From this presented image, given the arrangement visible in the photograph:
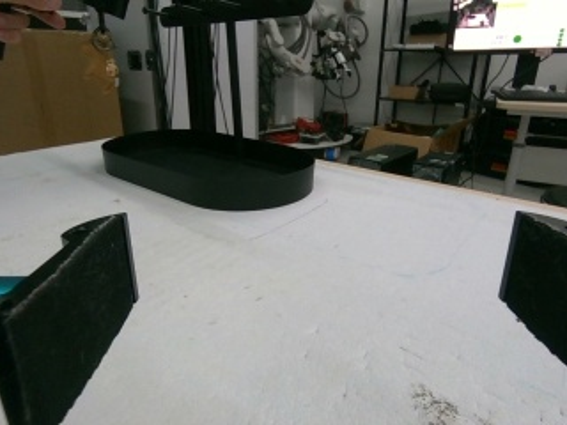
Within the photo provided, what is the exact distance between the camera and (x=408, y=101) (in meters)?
2.97

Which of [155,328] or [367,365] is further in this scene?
[155,328]

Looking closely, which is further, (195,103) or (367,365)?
(195,103)

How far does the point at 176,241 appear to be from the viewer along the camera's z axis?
11.67 inches

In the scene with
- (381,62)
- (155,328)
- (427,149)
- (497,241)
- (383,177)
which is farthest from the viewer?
(381,62)

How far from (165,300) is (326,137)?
3011 millimetres

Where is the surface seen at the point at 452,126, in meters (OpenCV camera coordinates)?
(1.102, -0.560, 2.520)

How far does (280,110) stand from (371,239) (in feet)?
9.87

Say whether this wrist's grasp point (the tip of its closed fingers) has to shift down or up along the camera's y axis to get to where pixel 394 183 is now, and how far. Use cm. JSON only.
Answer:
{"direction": "up", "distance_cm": 3.9}

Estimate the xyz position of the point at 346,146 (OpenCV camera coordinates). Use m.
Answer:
(0.530, -0.561, 3.260)

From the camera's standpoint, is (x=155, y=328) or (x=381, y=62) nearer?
(x=155, y=328)

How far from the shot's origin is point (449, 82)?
9.101 feet

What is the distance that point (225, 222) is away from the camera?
0.33 meters

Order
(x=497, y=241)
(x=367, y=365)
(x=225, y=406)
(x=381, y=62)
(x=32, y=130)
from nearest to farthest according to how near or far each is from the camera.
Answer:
1. (x=225, y=406)
2. (x=367, y=365)
3. (x=497, y=241)
4. (x=32, y=130)
5. (x=381, y=62)

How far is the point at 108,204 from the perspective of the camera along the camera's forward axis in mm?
370

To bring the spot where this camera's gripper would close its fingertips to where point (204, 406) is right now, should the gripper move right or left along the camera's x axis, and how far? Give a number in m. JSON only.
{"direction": "left", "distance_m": 0.039}

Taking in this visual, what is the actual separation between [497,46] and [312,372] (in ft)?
5.49

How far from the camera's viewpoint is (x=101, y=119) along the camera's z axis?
1947mm

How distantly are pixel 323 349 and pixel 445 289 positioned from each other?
0.10 meters

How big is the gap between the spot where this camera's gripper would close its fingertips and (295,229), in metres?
0.21

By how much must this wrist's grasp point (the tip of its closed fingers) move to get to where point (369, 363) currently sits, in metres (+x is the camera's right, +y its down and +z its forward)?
(0.033, 0.064, 0.068)

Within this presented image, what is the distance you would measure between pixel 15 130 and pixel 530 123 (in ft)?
9.01

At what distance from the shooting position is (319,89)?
347.5 cm

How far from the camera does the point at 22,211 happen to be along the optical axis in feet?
1.16

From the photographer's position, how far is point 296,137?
304.7cm

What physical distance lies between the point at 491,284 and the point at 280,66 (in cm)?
290.2

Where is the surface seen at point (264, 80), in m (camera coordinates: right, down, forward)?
(-0.145, -1.034, 3.010)
